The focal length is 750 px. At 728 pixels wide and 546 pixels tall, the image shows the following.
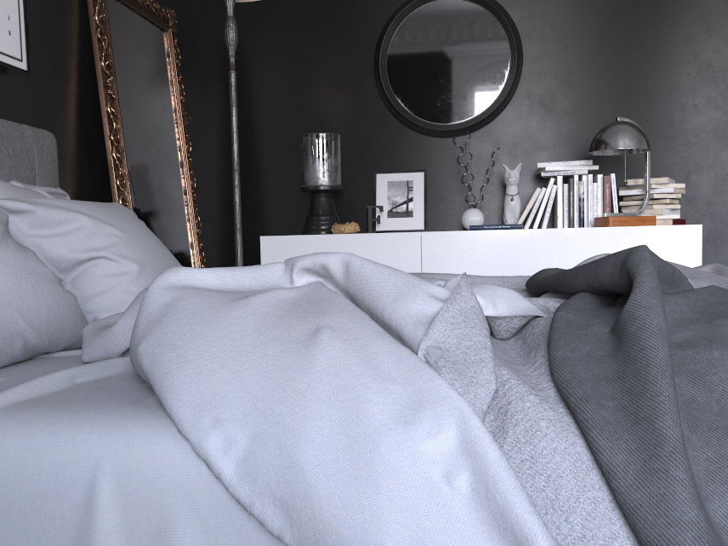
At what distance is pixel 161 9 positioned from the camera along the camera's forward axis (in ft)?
13.9

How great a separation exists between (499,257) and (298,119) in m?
1.69

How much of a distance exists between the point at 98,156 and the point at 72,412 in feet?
8.70

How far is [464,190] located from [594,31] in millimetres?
1219

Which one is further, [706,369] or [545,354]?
[545,354]

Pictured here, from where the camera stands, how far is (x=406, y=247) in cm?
421

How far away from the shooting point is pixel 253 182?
501 cm

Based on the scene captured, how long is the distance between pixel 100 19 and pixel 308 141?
1.48 m

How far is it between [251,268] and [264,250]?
289 centimetres

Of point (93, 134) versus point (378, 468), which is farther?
point (93, 134)

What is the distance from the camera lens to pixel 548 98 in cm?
470

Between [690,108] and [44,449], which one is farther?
[690,108]

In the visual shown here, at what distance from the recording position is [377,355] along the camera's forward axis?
1.13 m

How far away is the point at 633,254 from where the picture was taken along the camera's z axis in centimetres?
119

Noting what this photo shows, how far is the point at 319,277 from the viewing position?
1476 mm

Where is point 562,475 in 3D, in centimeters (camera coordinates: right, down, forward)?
(25, 25, 93)

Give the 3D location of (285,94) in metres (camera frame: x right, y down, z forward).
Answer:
(-0.51, -1.16, 4.95)

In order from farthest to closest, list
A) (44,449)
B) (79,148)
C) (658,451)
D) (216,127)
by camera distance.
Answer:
1. (216,127)
2. (79,148)
3. (44,449)
4. (658,451)

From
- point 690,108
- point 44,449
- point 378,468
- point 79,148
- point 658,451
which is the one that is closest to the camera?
point 658,451

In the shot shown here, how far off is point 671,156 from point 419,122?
5.05 feet

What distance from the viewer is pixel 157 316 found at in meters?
1.30

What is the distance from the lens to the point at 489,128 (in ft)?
15.6

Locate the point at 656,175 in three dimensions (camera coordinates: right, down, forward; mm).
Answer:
(1780, -591, 4626)
